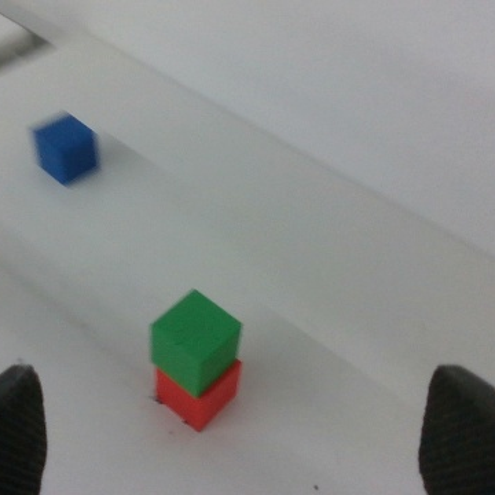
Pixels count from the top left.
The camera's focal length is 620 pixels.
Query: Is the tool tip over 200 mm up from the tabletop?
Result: yes
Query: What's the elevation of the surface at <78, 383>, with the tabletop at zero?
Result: 0 mm
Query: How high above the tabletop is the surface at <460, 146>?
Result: 107 mm
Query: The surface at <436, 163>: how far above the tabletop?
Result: 76 mm
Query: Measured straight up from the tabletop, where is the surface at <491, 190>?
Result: 79 mm
